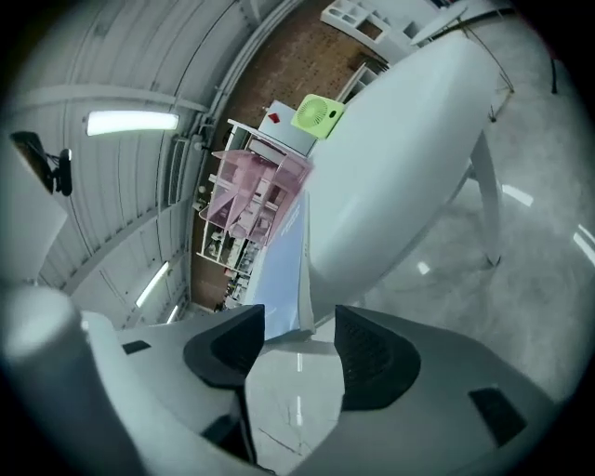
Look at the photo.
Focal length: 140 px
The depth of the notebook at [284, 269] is 0.2 metres.
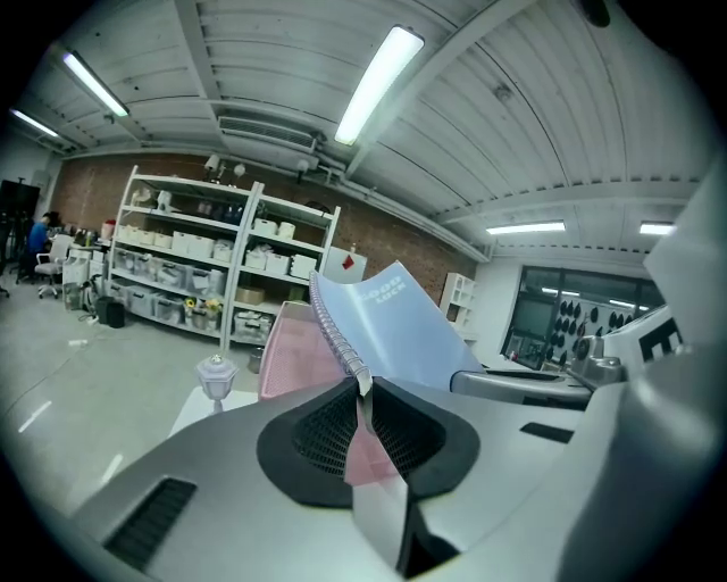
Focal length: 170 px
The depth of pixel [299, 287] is 2.2 metres.
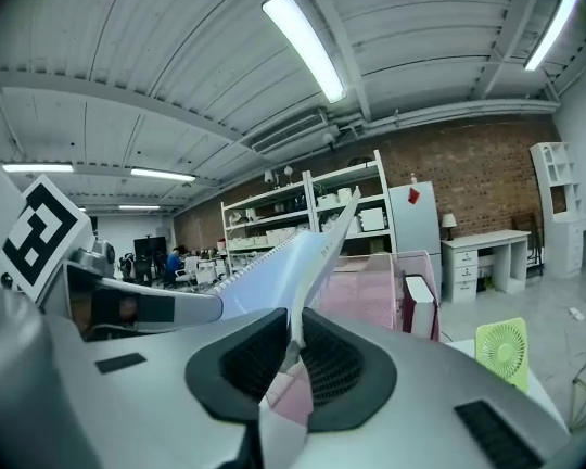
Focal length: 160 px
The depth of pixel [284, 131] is 2.2 metres.
